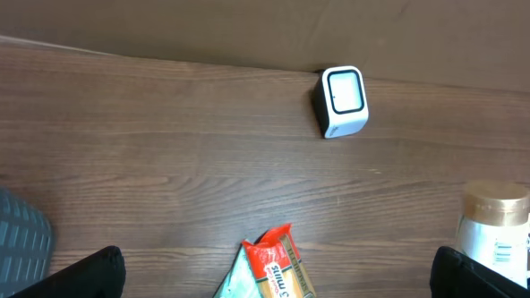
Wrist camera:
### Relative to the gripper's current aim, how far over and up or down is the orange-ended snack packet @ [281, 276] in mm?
12 mm to the right; 307 mm down

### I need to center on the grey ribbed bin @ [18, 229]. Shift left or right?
Left

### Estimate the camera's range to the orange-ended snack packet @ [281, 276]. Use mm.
475 mm

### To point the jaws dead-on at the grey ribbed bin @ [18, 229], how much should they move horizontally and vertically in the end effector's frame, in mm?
305 mm to the left; 153 mm down

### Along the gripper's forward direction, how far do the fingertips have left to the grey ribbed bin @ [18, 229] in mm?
200 mm

